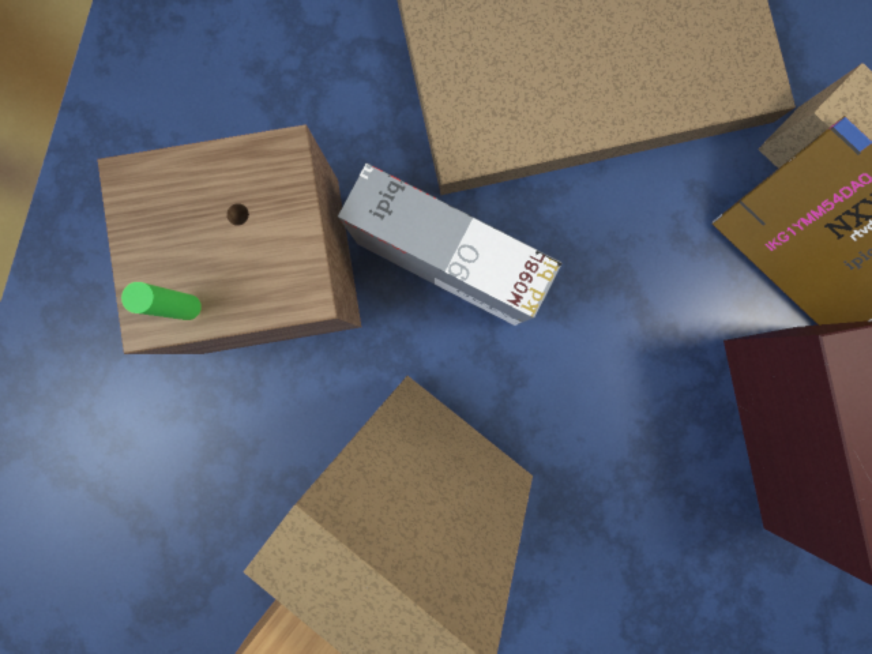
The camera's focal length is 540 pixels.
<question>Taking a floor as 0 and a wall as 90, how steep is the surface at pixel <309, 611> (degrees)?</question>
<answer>26 degrees</answer>
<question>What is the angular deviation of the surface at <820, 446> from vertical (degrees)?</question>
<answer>0 degrees</answer>
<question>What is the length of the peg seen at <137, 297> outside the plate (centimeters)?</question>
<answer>4 centimetres</answer>
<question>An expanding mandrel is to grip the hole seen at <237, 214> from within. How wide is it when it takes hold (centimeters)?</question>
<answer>1 centimetre</answer>
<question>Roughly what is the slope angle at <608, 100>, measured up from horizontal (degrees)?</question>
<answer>0 degrees</answer>
